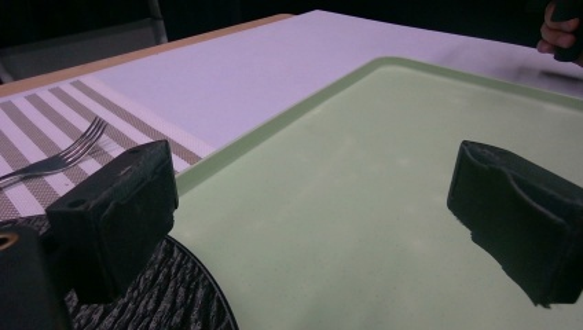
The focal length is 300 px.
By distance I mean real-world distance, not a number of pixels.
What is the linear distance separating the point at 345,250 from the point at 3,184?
9.46 inches

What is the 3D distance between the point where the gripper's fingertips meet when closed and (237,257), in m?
0.086

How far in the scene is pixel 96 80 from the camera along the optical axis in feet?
1.157

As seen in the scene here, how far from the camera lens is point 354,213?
0.190 meters

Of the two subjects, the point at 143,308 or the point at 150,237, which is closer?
the point at 150,237

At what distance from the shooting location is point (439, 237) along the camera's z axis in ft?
0.579

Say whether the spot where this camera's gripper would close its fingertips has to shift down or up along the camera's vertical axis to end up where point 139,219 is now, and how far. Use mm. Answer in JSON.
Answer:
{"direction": "down", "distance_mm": 18}

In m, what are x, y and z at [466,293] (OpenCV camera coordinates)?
(0.088, 0.064, 0.149)

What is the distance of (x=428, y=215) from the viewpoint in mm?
191

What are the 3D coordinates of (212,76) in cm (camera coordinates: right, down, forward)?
(-9.8, -11.0, 36.8)

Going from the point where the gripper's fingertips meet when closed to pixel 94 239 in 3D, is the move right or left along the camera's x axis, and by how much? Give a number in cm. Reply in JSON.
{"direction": "left", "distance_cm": 4.4}

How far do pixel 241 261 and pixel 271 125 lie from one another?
0.129 m

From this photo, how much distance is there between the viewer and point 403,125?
0.276 metres

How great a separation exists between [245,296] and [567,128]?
0.324 m

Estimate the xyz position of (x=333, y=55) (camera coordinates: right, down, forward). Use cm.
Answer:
(6.1, -15.9, 43.3)

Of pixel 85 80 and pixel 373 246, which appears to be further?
pixel 85 80

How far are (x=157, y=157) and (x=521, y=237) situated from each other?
9.1cm

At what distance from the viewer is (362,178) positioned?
0.217 meters

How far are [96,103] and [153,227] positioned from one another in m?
0.294

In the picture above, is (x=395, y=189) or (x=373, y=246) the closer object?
(x=373, y=246)

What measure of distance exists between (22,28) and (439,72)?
63.79 inches

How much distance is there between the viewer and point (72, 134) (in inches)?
10.33

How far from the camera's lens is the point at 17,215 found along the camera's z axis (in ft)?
0.616

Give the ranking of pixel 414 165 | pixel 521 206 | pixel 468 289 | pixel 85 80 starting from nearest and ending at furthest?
pixel 521 206
pixel 468 289
pixel 414 165
pixel 85 80

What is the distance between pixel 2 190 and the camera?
0.205m

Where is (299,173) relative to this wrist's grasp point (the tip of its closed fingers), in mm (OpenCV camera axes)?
(1, 11, 112)

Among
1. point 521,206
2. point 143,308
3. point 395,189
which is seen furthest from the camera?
point 395,189
